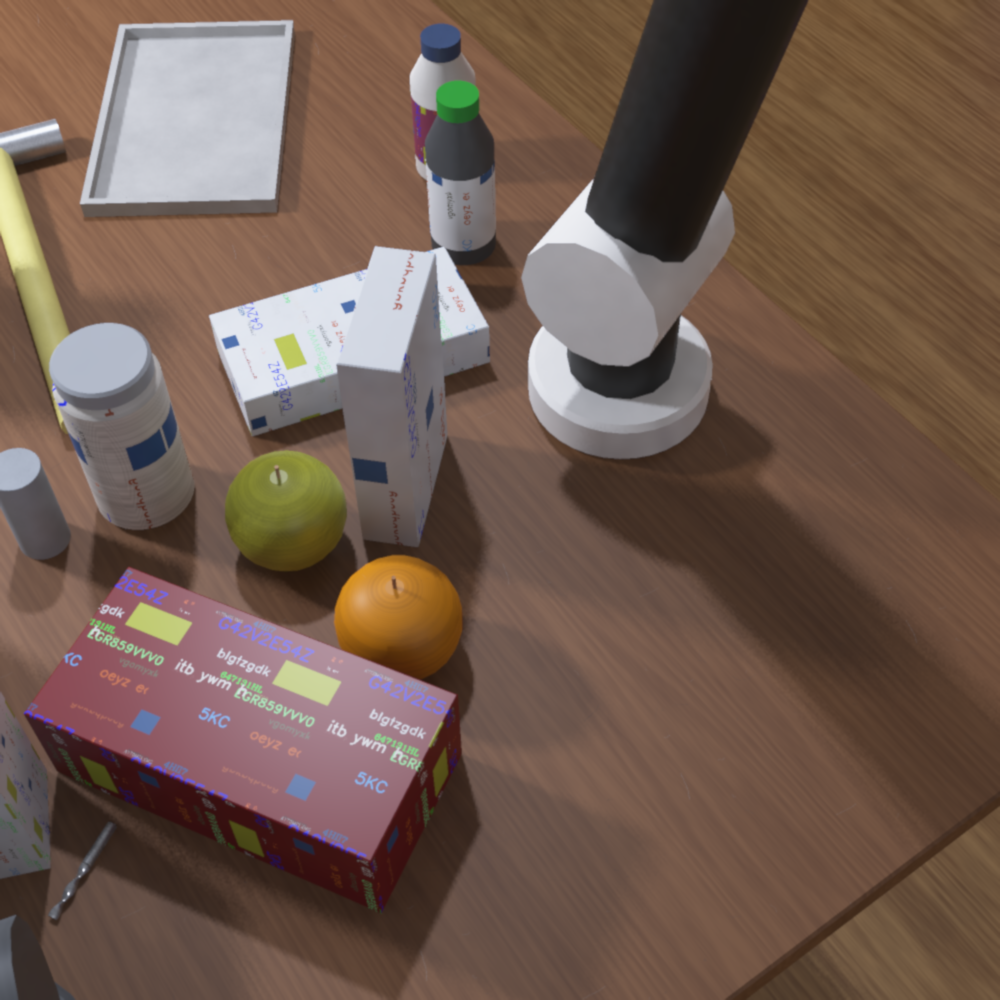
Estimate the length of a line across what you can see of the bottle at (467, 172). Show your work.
Physical size ≈ 4.8 cm
Endpoints: (427, 174), (494, 171)
Apparent size = sqrt((494 - 427)^2 + (174 - 171)^2) = 67 px
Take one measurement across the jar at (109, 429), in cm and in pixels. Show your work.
Physical size ≈ 6.3 cm
Endpoints: (72, 441), (173, 411)
Apparent size = sqrt((173 - 72)^2 + (441 - 411)^2) = 105 px
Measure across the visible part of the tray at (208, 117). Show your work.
Physical size ≈ 15.4 cm
Endpoints: (98, 120), (286, 116)
Apparent size = sqrt((286 - 98)^2 + (120 - 116)^2) = 188 px
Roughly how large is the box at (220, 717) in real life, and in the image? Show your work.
Physical size ≈ 22.3 cm
Endpoints: (69, 651), (432, 809)
Apparent size = sqrt((432 - 69)^2 + (809 - 651)^2) = 396 px
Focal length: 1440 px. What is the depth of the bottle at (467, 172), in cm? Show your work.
Distance from the camera = focal length * physical size / apparent size = 1440 * 4.8 / 67 = 103.2 cm
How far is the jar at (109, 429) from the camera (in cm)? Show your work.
Distance from the camera = focal length * physical size / apparent size = 1440 * 6.3 / 105 = 86.4 cm
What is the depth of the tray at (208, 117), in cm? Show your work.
Distance from the camera = focal length * physical size / apparent size = 1440 * 15.4 / 188 = 118.0 cm
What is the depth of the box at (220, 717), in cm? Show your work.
Distance from the camera = focal length * physical size / apparent size = 1440 * 22.3 / 396 = 81.1 cm
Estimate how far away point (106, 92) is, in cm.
120.1
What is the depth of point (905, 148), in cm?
238.7
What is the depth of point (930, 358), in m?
2.11
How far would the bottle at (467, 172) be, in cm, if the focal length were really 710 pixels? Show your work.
Distance from the camera = focal length * physical size / apparent size = 710 * 4.8 / 67 = 50.9 cm
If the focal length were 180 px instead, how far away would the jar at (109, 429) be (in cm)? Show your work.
Distance from the camera = focal length * physical size / apparent size = 180 * 6.3 / 105 = 10.8 cm
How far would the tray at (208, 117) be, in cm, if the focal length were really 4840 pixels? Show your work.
Distance from the camera = focal length * physical size / apparent size = 4840 * 15.4 / 188 = 396.5 cm
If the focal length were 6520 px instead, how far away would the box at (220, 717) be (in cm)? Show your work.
Distance from the camera = focal length * physical size / apparent size = 6520 * 22.3 / 396 = 367.2 cm
